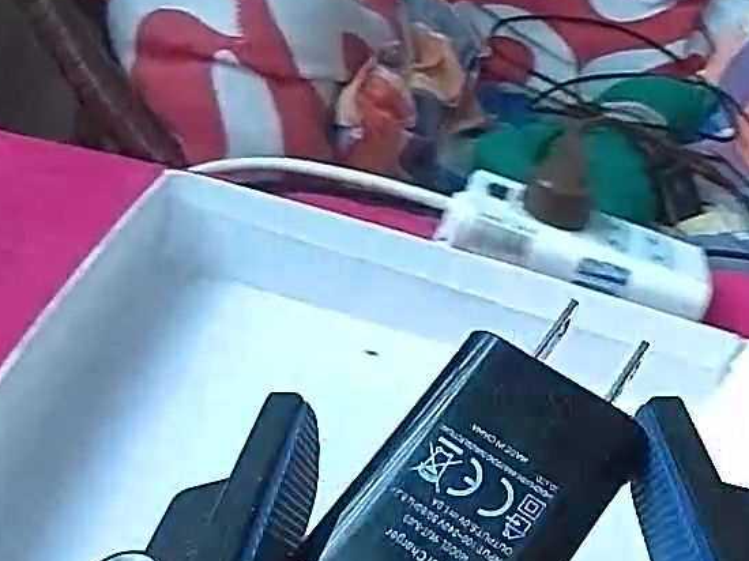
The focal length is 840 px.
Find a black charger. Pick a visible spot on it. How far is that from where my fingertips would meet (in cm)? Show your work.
Where the fingertips would meet: pixel (466, 437), depth ~ 13.1 cm
Black charger: pixel (475, 514), depth ~ 10.5 cm
Forward = object depth - fingertip depth = 10.5 - 13.1 = -2.6 cm
Right of the fingertips ~ 0.1 cm
Down from the fingertips ~ 0.4 cm
Total distance = sqrt(forward**2 + right**2 + down**2) = sqrt((-2.6)**2 + 0.1**2 + 0.4**2) = 2.6 cm
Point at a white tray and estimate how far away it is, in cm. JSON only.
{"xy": [155, 268], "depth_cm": 31.2}
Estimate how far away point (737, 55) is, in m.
0.742
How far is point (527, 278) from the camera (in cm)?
33.1
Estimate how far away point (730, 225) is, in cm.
58.1
